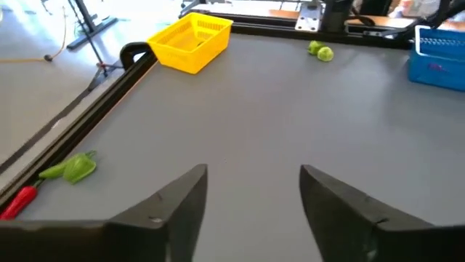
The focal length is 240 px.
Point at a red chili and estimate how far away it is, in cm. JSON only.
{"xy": [26, 195], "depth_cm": 28.0}
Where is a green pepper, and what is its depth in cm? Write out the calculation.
Pixel: (81, 166)
Edge pixels: (73, 156), (86, 176)
Apparent size = √((86 - 73)² + (176 - 156)²) = 24 px
Actual size ≈ 3.1 cm
Distance = focal length × actual size / apparent size = 240 × 3.1 / 24 = 31.0 cm
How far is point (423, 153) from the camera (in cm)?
31.6
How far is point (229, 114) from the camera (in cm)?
38.1
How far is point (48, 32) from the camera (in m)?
2.542
